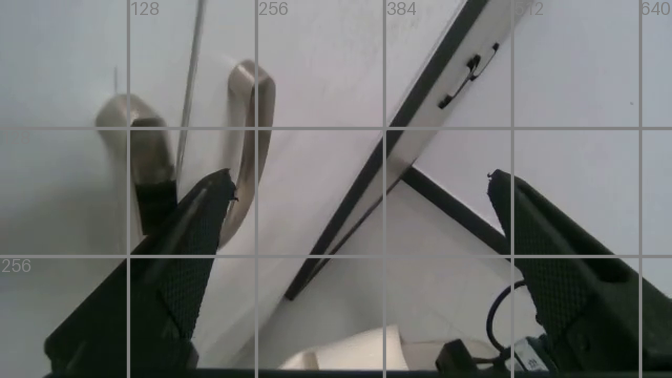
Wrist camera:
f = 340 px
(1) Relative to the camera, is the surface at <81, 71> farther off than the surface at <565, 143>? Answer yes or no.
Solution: No.
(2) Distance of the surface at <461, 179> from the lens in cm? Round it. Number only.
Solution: 119
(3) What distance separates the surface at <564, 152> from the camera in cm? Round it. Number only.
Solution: 103
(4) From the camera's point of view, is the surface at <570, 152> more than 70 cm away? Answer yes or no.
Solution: Yes.
